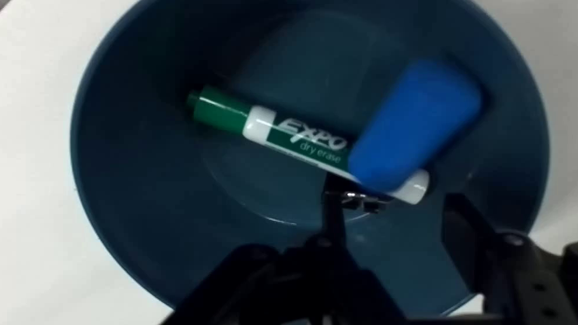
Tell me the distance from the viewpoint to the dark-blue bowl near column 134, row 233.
Approximately 19.6 centimetres.
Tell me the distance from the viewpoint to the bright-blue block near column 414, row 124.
Approximately 17.8 centimetres.
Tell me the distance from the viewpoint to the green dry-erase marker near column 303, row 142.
Approximately 19.9 centimetres.
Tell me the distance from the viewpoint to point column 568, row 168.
Approximately 21.8 centimetres.
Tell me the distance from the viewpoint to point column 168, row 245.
Approximately 20.9 centimetres.
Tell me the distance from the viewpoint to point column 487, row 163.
Approximately 18.7 centimetres.
